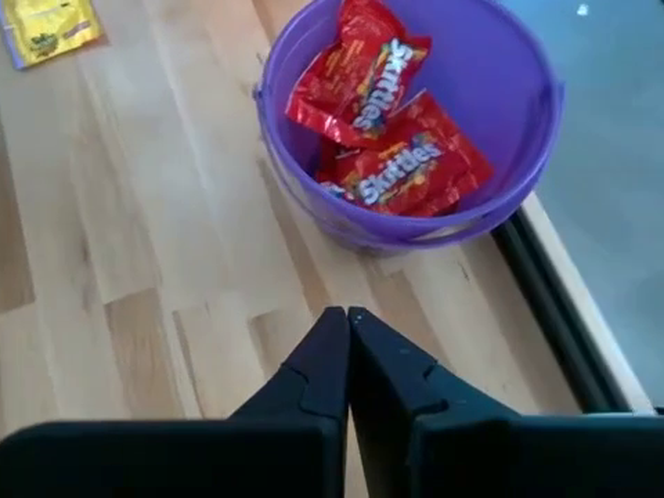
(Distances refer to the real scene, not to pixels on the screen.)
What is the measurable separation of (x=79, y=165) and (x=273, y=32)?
0.190 meters

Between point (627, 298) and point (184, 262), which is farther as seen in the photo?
point (627, 298)

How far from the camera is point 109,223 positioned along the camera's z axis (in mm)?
320

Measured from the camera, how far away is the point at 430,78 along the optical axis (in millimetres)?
281

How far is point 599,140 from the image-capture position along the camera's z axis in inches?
52.37

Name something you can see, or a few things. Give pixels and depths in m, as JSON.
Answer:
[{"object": "flat yellow packet", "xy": [50, 28], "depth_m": 0.358}, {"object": "purple plastic cup", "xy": [483, 83], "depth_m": 0.266}]

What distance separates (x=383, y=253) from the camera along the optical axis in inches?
12.62

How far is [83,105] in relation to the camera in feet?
1.137

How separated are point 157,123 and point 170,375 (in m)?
0.192

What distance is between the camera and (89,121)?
1.126 ft

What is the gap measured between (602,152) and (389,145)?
1.290m

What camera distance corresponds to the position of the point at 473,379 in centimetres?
29.9

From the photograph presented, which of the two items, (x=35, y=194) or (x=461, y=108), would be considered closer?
(x=461, y=108)

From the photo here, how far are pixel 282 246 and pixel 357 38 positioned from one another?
0.143 metres

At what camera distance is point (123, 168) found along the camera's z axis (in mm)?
333

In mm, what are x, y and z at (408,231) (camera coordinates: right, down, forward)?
(36, -8, 214)

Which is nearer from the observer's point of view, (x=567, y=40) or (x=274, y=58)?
(x=274, y=58)

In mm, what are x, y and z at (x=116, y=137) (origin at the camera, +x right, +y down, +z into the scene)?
(-168, -87, 340)
